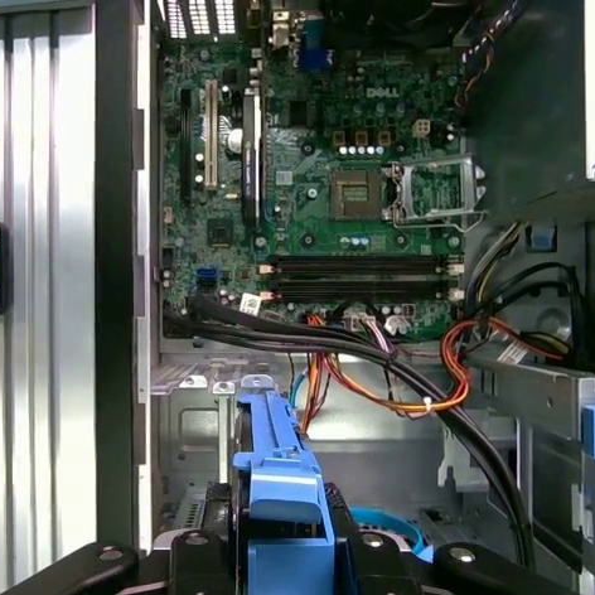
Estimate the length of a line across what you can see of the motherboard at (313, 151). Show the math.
Real span: about 21.0 cm
Opposite edges: (305, 313), (318, 51)
Span in the image = sqrt((318 - 305)^2 + (313 - 51)^2) = 262 px
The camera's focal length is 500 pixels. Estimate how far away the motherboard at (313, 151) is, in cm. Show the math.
Depth = focal length * real span / span in the image = 500 * 21.0 / 262 = 40.1 cm
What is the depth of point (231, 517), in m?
0.13
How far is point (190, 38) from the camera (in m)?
0.40
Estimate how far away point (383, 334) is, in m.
0.36
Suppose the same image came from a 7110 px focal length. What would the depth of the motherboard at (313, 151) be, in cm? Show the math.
Depth = focal length * real span / span in the image = 7110 * 21.0 / 262 = 569.9 cm
